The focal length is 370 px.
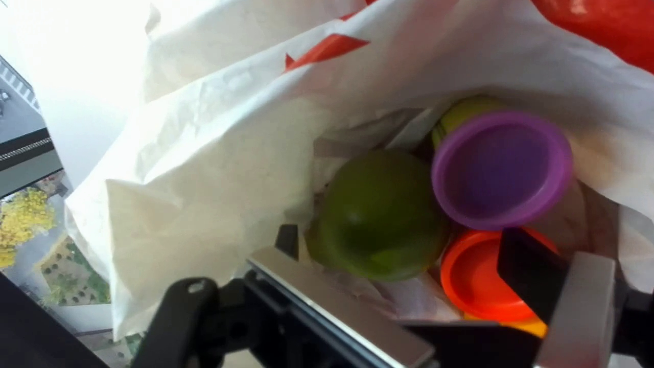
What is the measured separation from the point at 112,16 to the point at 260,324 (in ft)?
0.677

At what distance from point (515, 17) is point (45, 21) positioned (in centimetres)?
26.6

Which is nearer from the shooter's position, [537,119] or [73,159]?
[537,119]

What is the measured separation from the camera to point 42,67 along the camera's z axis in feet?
0.823

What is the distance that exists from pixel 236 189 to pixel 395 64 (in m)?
0.075

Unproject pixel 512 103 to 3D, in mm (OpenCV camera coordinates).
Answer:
(76, -34, 155)

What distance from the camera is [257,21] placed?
0.510 ft

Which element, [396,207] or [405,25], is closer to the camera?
[405,25]

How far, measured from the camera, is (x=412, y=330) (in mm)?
85

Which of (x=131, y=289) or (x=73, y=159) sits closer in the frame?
(x=131, y=289)

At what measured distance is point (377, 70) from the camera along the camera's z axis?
0.132 m

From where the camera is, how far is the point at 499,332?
9.0 cm

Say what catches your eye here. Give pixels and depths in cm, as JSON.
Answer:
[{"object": "purple-lidded tub", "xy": [500, 170], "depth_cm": 14.3}, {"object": "round green fruit", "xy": [386, 214], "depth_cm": 15.8}, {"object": "crinkled white bag", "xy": [214, 168], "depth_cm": 13.0}, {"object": "orange-lidded tub", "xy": [483, 279], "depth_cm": 17.3}]

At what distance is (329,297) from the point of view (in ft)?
0.303

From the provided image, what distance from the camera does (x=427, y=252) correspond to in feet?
0.539

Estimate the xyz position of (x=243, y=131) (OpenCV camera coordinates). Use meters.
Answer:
(-0.028, -0.018, 0.122)

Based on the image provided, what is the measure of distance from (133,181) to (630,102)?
168mm

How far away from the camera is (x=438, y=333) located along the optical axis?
0.088 metres
